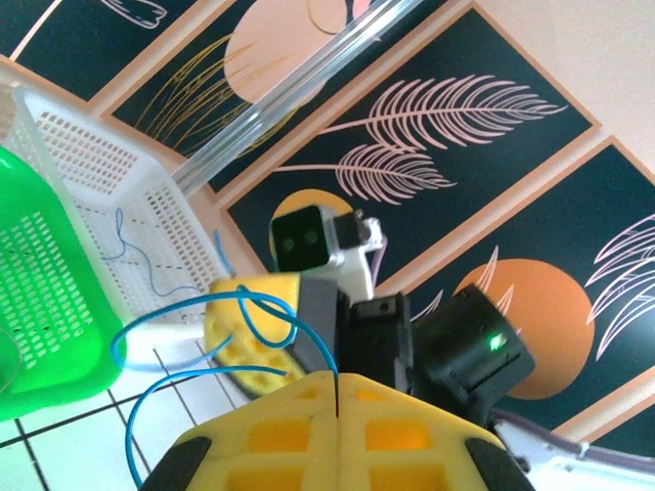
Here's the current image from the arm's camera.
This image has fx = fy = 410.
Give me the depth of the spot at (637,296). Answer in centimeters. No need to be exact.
63 cm
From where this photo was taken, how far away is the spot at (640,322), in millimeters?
622 mm
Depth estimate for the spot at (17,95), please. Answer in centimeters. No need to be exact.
45 cm
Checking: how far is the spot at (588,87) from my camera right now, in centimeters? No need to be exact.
68 cm
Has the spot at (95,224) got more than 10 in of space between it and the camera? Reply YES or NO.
YES
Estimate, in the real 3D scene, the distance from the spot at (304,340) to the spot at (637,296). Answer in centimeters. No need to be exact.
67 cm
